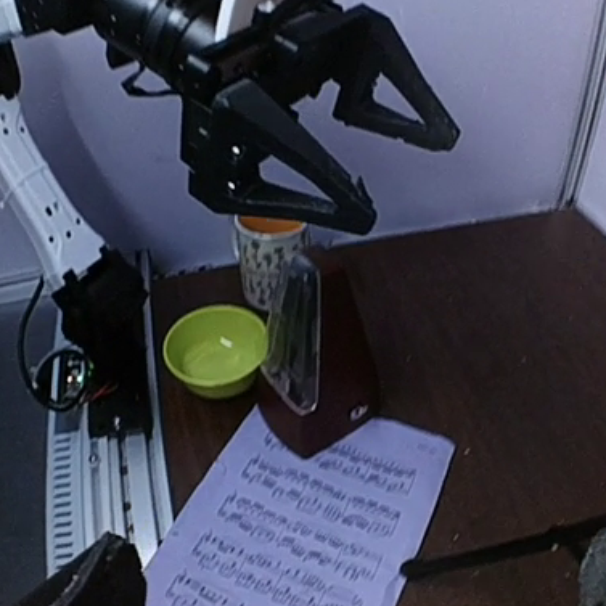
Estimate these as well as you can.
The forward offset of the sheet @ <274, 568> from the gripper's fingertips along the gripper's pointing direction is 224 millimeters.
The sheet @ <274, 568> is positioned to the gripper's left.
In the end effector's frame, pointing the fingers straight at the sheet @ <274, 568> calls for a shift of 70 millimeters to the left and 309 millimeters down.
